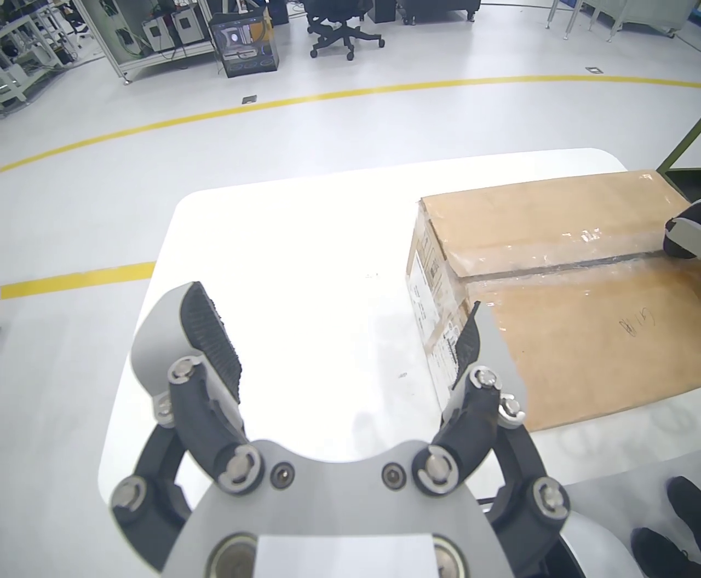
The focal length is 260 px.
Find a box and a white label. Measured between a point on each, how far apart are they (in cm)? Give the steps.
Box: pixel (597, 318), depth ≈ 21.3 cm
White label: pixel (422, 300), depth ≈ 33.7 cm
Offset across the image ≈ 11.8 cm
Depth offset = 33.7 - 21.3 = 12.4 cm
Straight-line distance = √(offset across the image² + depth offset²) = √(11.8² + 12.4²) = 17.1 cm
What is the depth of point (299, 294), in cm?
43.8
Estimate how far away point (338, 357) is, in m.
0.382
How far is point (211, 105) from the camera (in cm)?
196.9
